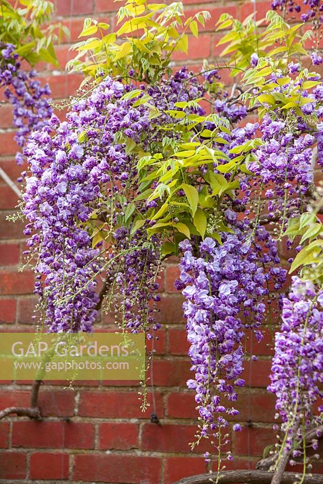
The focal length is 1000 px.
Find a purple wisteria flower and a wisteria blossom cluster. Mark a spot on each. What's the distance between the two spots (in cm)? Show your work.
Purple wisteria flower: pixel (224, 314), depth ≈ 201.6 cm
Wisteria blossom cluster: pixel (85, 189), depth ≈ 214.3 cm
Offset across the image ≈ 39.0 cm
Depth offset = 214.3 - 201.6 = 12.7 cm
Straight-line distance = √(offset across the image² + depth offset²) = √(39.0² + 12.7²) = 41.0 cm
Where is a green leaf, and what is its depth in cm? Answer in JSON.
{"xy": [191, 197], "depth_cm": 203.0}
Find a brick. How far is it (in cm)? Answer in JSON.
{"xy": [116, 405], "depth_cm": 276.1}
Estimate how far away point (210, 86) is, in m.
2.528
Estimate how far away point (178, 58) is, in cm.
286.8
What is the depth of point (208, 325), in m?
1.998
